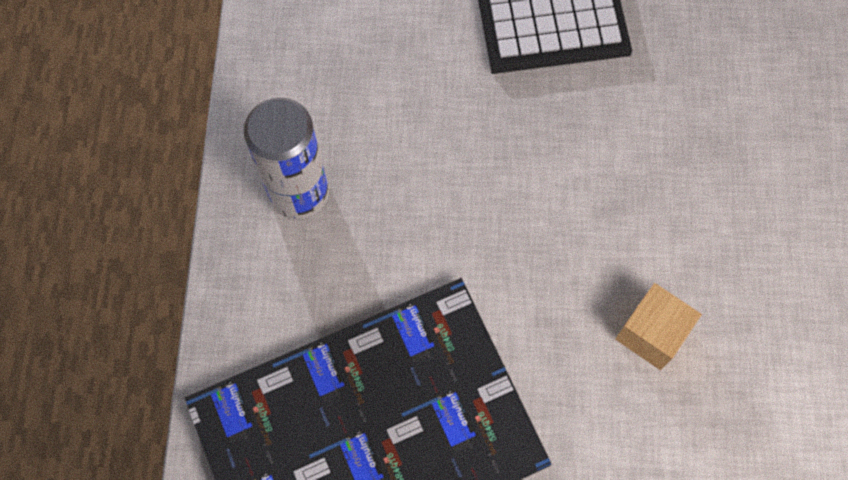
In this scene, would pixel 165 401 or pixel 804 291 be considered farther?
pixel 165 401

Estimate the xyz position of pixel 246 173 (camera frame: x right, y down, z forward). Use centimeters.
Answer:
(-15.8, -5.9, 89.6)

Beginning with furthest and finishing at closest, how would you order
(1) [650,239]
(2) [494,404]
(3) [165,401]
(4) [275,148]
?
1. (3) [165,401]
2. (1) [650,239]
3. (2) [494,404]
4. (4) [275,148]

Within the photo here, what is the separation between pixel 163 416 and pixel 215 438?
3.117ft

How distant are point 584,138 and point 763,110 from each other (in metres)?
0.166

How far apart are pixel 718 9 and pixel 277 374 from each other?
529 mm

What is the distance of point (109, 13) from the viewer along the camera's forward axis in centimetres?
196.3

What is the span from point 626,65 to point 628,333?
266 mm

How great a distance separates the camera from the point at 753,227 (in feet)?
2.870

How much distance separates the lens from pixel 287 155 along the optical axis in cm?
75.7

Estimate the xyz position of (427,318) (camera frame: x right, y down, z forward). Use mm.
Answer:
(3, 65, 832)

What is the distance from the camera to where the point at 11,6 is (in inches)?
77.58

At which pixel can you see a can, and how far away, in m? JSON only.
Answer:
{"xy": [287, 157], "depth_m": 0.757}

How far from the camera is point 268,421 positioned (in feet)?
2.640

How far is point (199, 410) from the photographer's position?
808 millimetres

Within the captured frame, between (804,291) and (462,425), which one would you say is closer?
(462,425)

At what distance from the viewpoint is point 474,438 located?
79.9 cm

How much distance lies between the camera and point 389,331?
0.828 meters
